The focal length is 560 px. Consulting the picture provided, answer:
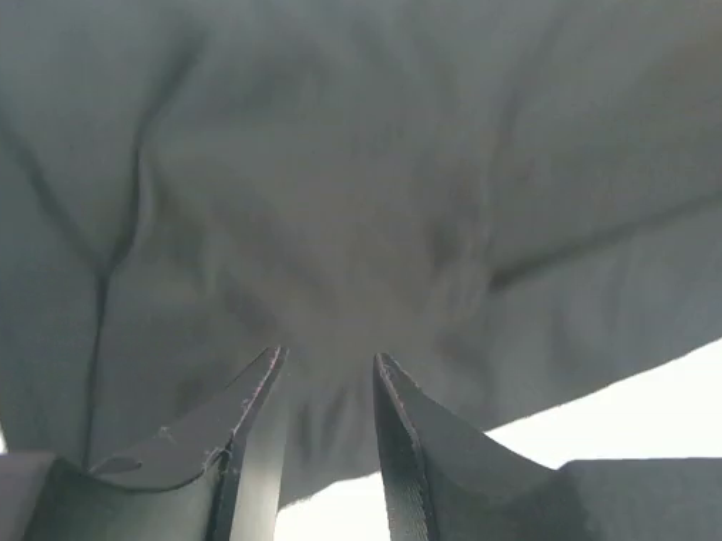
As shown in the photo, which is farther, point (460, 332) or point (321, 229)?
point (460, 332)

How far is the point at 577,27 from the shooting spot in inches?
11.25

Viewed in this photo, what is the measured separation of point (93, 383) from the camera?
0.210 metres

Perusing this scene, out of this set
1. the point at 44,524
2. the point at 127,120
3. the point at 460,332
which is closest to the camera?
the point at 44,524

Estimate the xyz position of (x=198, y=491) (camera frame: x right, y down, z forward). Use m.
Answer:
(-0.018, 0.024, 0.059)

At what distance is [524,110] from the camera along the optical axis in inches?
11.03

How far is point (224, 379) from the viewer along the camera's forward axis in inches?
9.26

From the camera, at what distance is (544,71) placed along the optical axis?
0.282 meters

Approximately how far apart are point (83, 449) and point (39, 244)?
83 mm

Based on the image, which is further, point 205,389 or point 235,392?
point 205,389

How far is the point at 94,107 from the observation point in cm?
18.8

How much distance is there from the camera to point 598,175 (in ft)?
1.025

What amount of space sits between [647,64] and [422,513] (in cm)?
32.2

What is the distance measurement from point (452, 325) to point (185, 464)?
22.5cm

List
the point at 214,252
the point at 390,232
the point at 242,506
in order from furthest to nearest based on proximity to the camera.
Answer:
the point at 390,232
the point at 214,252
the point at 242,506

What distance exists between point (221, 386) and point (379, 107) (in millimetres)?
138

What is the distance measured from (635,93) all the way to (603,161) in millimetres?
41

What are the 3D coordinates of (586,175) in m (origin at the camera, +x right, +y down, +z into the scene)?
(0.121, -0.051, 0.308)

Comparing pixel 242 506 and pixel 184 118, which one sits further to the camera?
pixel 184 118

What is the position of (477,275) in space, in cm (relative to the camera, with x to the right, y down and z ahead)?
(5.9, 0.3, 28.7)

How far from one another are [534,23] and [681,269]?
0.624 feet

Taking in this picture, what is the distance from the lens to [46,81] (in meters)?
0.179

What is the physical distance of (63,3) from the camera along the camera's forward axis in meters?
0.177
